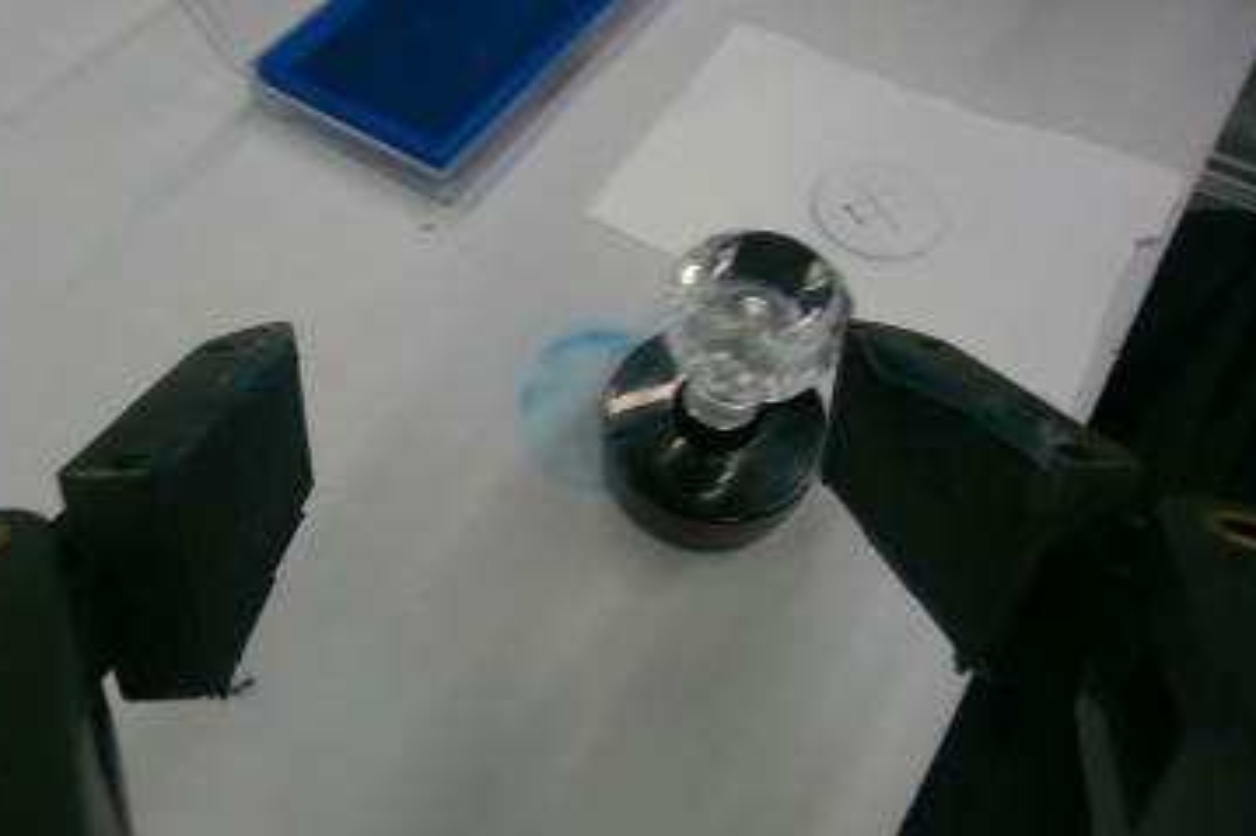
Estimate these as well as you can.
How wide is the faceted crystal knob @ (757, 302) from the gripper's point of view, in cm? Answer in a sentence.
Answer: A gripper closing on the faceted crystal knob @ (757, 302) needs an opening of about 3.3 cm.
